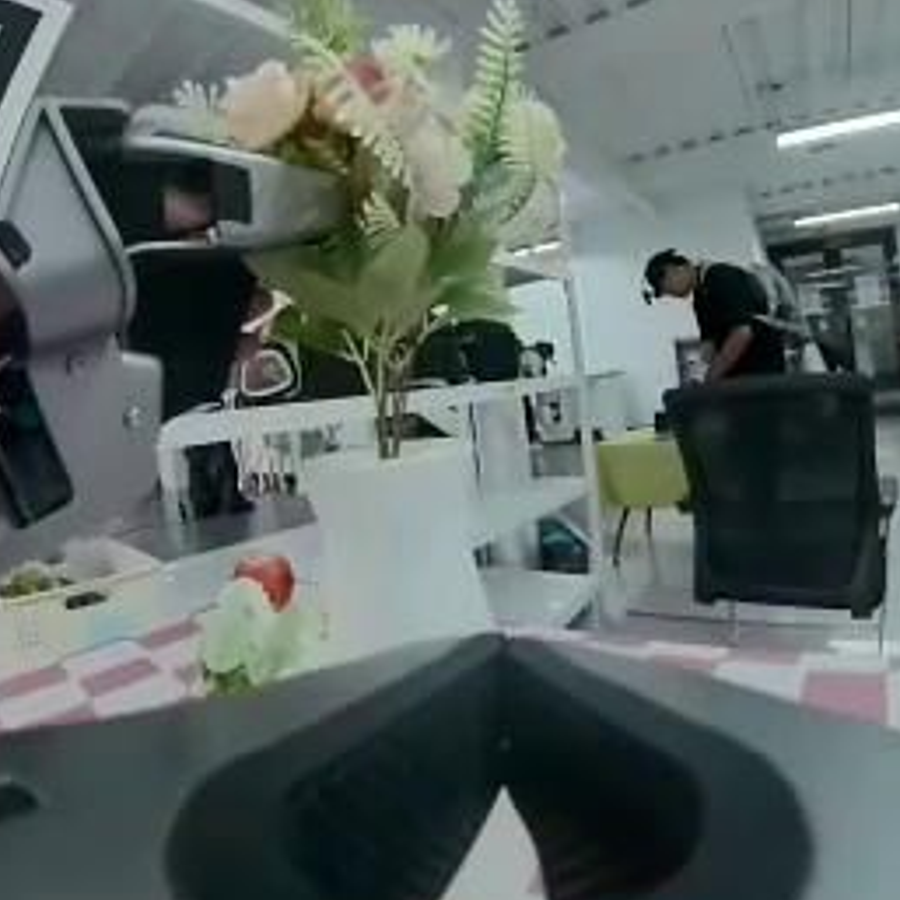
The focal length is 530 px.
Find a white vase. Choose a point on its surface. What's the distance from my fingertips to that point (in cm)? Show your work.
Where the fingertips would meet: at (483, 632), depth: about 10.7 cm
White vase: at (397, 523), depth: about 20.4 cm
Forward = object depth - fingertip depth = 20.4 - 10.7 = 9.7 cm
Right of the fingertips: about -4.0 cm
Down from the fingertips: about 0.3 cm
Distance = sqrt(forward^2 + right^2 + down^2) = sqrt(9.7^2 + (-4.0)^2 + 0.3^2) = 10.5 cm
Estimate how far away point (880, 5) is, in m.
2.240
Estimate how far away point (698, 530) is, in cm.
132.9
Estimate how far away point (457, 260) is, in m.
0.229
